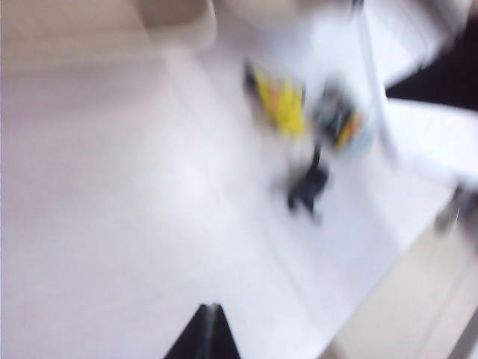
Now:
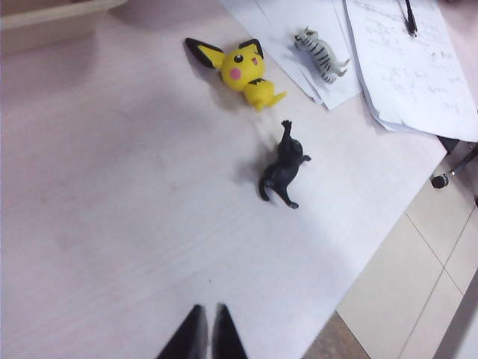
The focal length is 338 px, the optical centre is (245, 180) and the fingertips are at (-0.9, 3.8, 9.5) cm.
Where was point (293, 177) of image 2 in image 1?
[319, 192]
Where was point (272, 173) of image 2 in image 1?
[302, 186]
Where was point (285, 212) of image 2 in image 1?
[310, 224]
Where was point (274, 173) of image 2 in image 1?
[304, 186]
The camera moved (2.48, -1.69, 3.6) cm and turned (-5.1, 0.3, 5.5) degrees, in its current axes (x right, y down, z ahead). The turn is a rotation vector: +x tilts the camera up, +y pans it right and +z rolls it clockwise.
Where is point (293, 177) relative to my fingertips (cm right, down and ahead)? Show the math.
Same point in image 1: (319, 192)
Lens distortion: small
Corrected for the turn = (319, 192) rotated by (5.1, -0.3, -5.5) degrees = (317, 155)
Parallax in x = 317 − 293 = 24 px
Pixels from centre = 317 − 245 = 72 px
Depth = (focal length × move right − pixels from centre × move ahead) / parallax = (338 × 2.48 − 72 × 3.6) / 24 = (838.24 − 259.2) / 24 = 579.04 / 24 = 24.1 cm
Right of the camera = (x − centre x) × depth / focal length = (293 − 245) × 24.1 / 338 = 3.4 cm
Down from the camera = (y − centre y) × depth / focal length = (177 − 180) × 24.1 / 338 = -0.2 cm
From the fingertips = (right, down, depth) − fingertips = (3.4, -0.2, 24.1) − (-0.9, 3.8, 9.5) = (4.3, -4.0, 14.6) cm
Between the fingers? no
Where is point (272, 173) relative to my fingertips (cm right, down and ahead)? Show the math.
Same point in image 1: (302, 186)
Lens distortion: small
Corrected for the turn = (302, 186) rotated by (5.1, -0.3, -5.5) degrees = (299, 150)
Parallax in x = 299 − 272 = 27 px
Pixels from centre = 299 − 245 = 54 px
Depth = (focal length × move right − pixels from centre × move ahead) / parallax = (338 × 2.48 − 54 × 3.6) / 27 = (838.24 − 194.4) / 27 = 643.84 / 27 = 23.8 cm
Right of the camera = (x − centre x) × depth / focal length = (272 − 245) × 23.8 / 338 = 1.9 cm
Down from the camera = (y − centre y) × depth / focal length = (173 − 180) × 23.8 / 338 = -0.5 cm
From the fingertips = (right, down, depth) − fingertips = (1.9, -0.5, 23.8) − (-0.9, 3.8, 9.5) = (2.8, -4.3, 14.3) cm
Between the fingers? no
